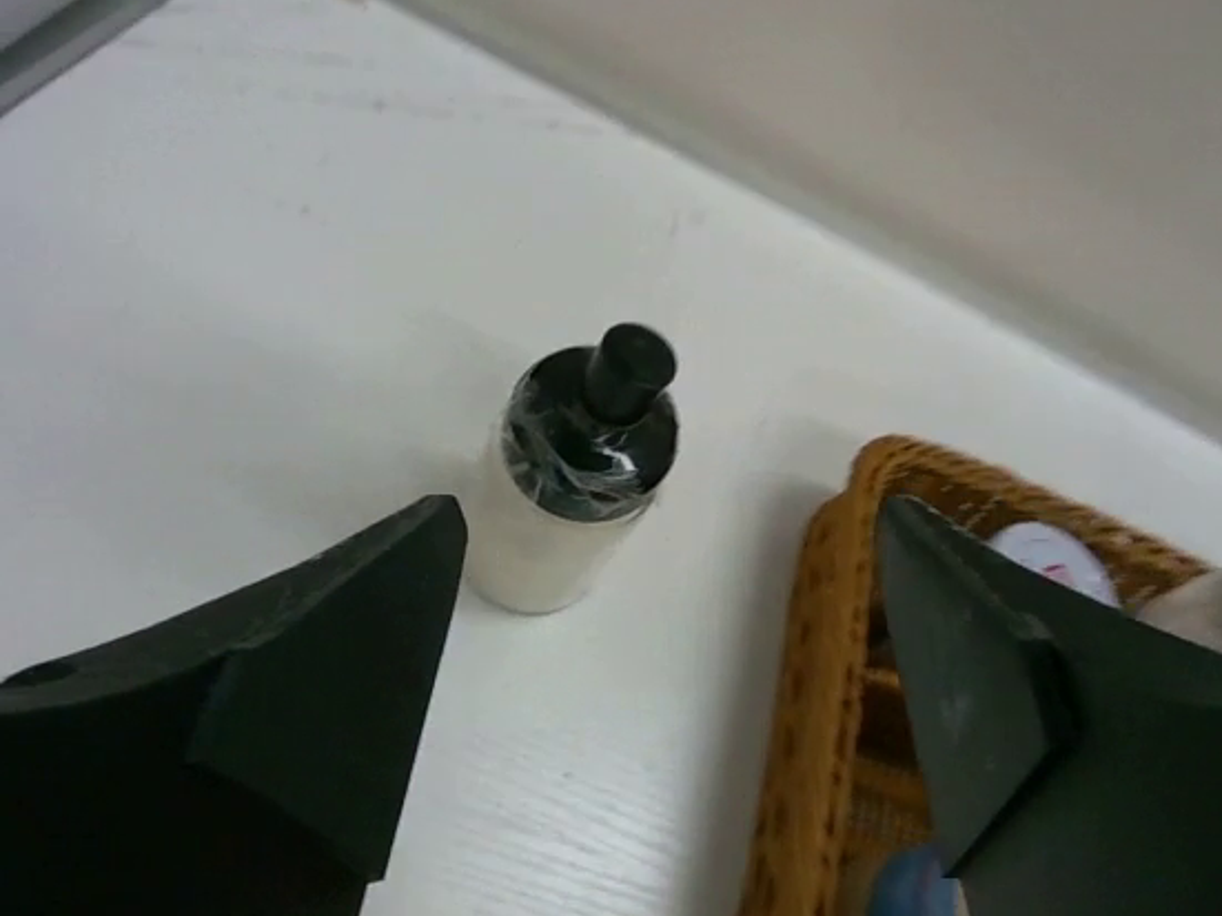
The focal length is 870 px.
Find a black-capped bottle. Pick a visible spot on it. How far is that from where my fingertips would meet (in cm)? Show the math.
Where the fingertips would meet: pixel (666, 517), depth ≈ 14.9 cm
Black-capped bottle: pixel (582, 477), depth ≈ 27.0 cm
Ahead = object depth - fingertip depth = 27.0 - 14.9 = 12.1 cm
Right of the fingertips ≈ -3.0 cm
Down from the fingertips ≈ 0.1 cm
Distance = sqrt(ahead^2 + right^2 + down^2) = sqrt(12.1^2 + (-3.0)^2 + 0.1^2) = 12.5 cm
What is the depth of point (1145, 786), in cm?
5.9
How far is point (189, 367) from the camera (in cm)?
35.2
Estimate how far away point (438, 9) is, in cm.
54.1
